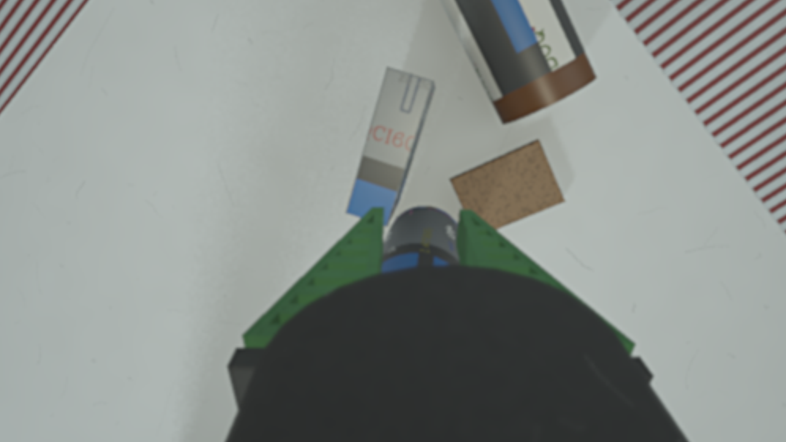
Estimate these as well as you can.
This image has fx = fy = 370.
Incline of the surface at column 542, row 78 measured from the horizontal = 8 deg
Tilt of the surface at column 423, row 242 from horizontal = 90 deg
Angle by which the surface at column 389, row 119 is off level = 0 deg
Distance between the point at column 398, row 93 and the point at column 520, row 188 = 107 millimeters
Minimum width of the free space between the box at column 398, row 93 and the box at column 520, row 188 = 28 millimeters
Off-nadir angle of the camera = 19 deg
